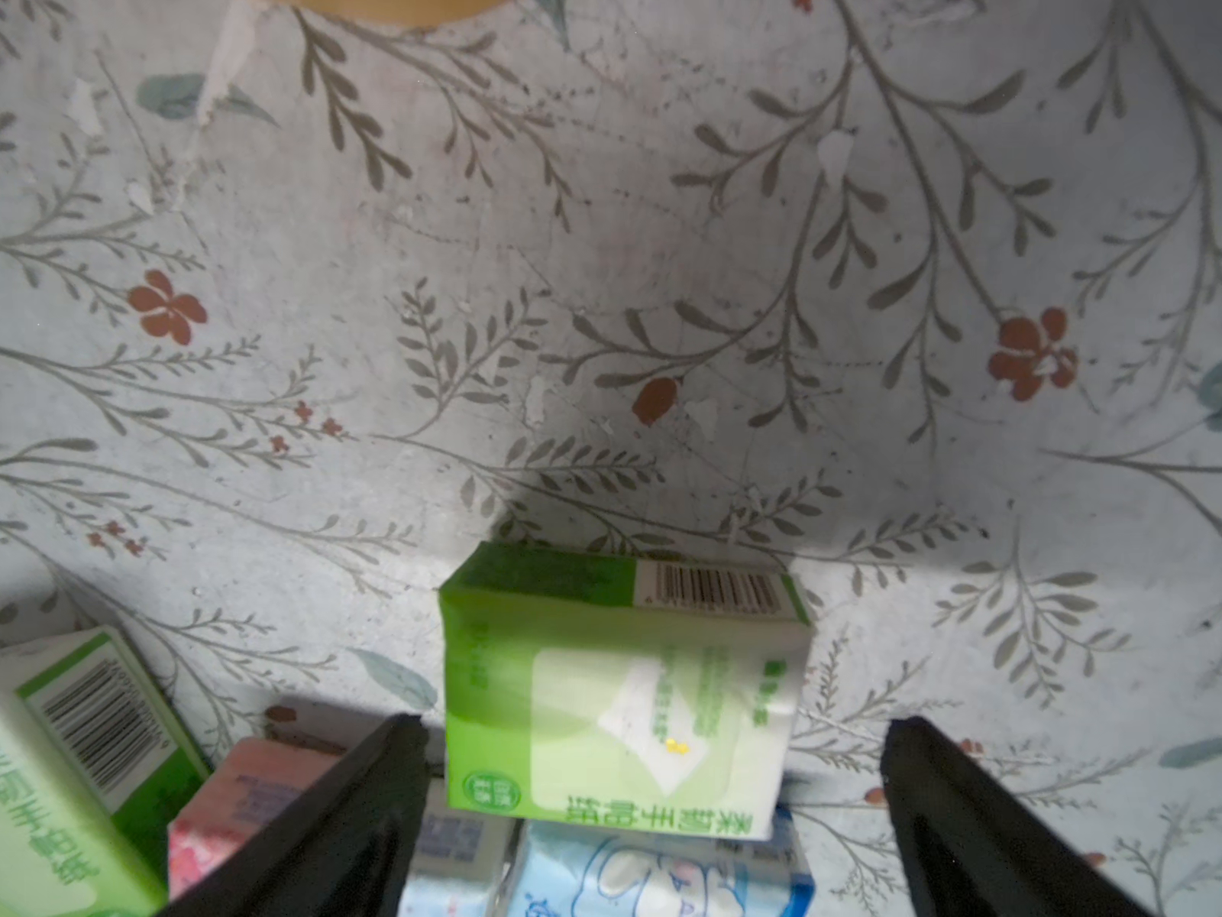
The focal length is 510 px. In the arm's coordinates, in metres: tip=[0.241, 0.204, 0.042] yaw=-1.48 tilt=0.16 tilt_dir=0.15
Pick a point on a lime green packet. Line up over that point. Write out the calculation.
Lime green packet: pixel (625, 670)
Where the gripper would land: (665, 712)
Gap right in the image ~ -0.007 m
Gap up in the image ~ 0.010 m
Image right, in the arm's axes = (cos(yaw), sin(yaw)) = (cos(-1.48), sin(-1.48)) = (0.091, -0.996)
Image up, in the arm's axes = (-sin(yaw), cos(yaw)) = (0.996, 0.091)
Move = gap right * image right + gap up * image up = -0.007 * (0.091, -0.996) + 0.010 * (0.996, 0.091) = (0.009, 0.008) m
New position = tip + move = (0.241, 0.204) + (0.009, 0.008) = (0.250, 0.212) m
Length of the move = sqrt(0.009**2 + 0.008**2) = 0.012 m
Lined up to begin with (within 0.02 m)? 0.012 < 0.02, so yes
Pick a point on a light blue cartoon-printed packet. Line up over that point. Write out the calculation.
Light blue cartoon-printed packet: pixel (585, 870)
Where the gripper would land: (665, 712)
Gap right in the image ~ -0.018 m
Gap up in the image ~ -0.048 m
Image right, in the arm's axes = (cos(yaw), sin(yaw)) = (cos(-1.48), sin(-1.48)) = (0.091, -0.996)
Image up, in the arm's axes = (-sin(yaw), cos(yaw)) = (0.996, 0.091)
Move = gap right * image right + gap up * image up = -0.018 * (0.091, -0.996) + (-0.048) * (0.996, 0.091) = (-0.049, 0.014) m
New position = tip + move = (0.241, 0.204) + (-0.049, 0.014) = (0.192, 0.218) m
Length of the move = sqrt((-0.049)**2 + 0.014**2) = 0.051 m
Lined up to begin with (within 0.02 m)? 0.051 >= 0.02, so no
